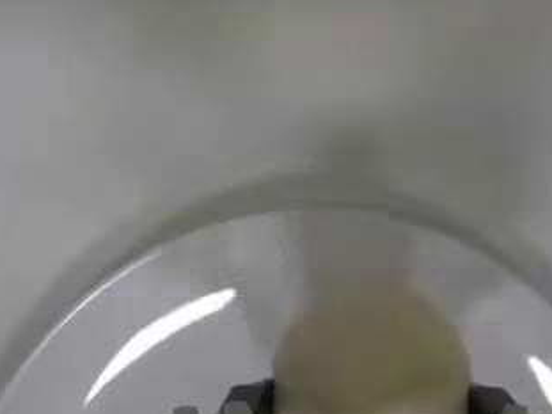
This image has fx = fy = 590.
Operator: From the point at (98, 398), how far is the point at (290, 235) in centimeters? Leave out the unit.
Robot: 11.4
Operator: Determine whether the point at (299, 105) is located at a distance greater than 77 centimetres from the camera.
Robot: no
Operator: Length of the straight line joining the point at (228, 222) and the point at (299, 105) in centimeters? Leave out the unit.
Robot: 7.9
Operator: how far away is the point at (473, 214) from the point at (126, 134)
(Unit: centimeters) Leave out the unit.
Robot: 18.1
